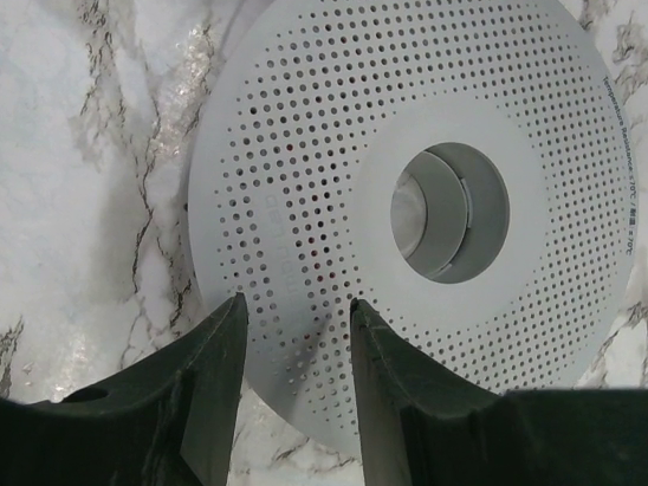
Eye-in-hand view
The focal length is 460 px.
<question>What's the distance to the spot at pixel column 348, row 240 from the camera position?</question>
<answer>approx. 16.5 cm</answer>
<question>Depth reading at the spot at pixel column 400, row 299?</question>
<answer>approx. 17.3 cm</answer>
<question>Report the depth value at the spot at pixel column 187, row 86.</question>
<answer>approx. 20.7 cm</answer>
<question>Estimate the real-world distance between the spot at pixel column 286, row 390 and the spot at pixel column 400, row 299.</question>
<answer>approx. 5.3 cm</answer>
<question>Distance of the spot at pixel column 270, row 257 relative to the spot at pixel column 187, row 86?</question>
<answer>approx. 10.1 cm</answer>
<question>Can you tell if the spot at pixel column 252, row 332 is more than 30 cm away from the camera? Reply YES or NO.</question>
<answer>NO</answer>
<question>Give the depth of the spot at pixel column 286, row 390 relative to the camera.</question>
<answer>approx. 15.9 cm</answer>
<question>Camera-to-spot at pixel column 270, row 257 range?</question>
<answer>approx. 15.5 cm</answer>
